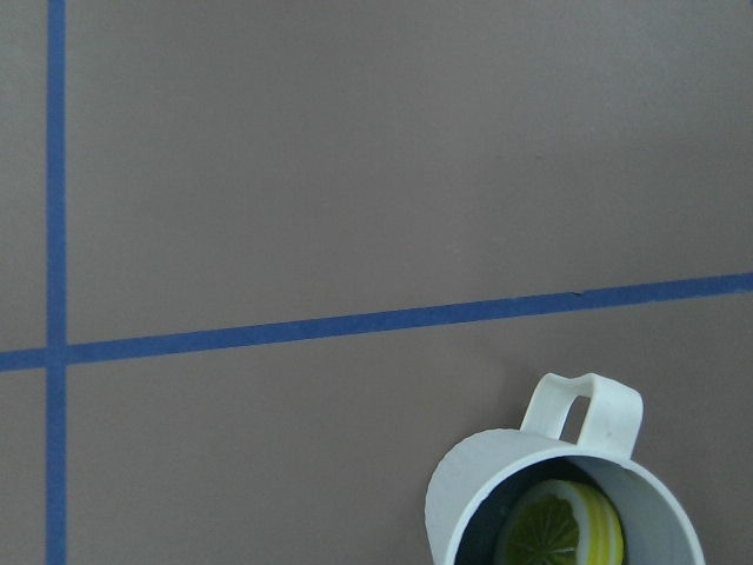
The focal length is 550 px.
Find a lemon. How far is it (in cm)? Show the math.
Location: (562, 523)
Endpoints: (505, 522), (619, 522)
Span in the image = 619 - 505 = 114 px
True span ≈ 5.0 cm
Depth = focal length * true span / span in the image = 550 * 5.0 / 114 = 24.1 cm
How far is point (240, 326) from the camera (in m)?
0.28
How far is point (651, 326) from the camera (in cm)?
28.0
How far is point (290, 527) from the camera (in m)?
0.26
